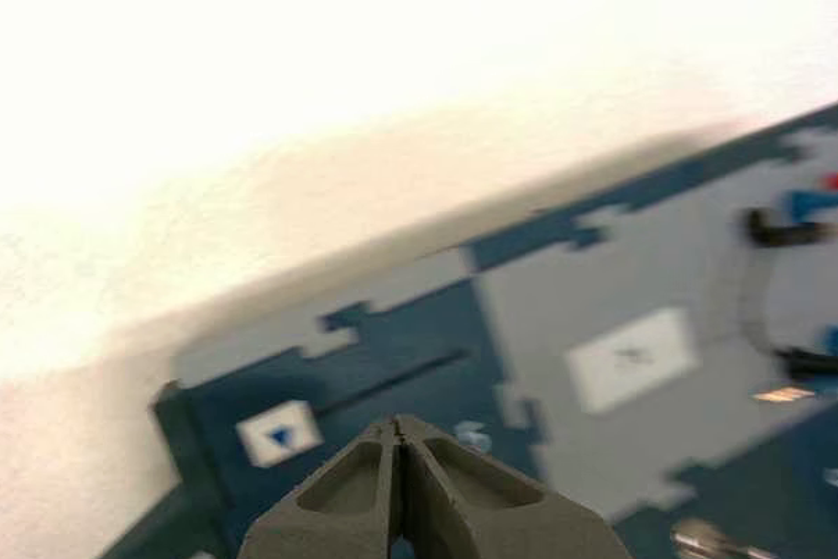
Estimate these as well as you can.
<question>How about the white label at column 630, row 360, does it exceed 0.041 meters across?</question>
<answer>nope</answer>
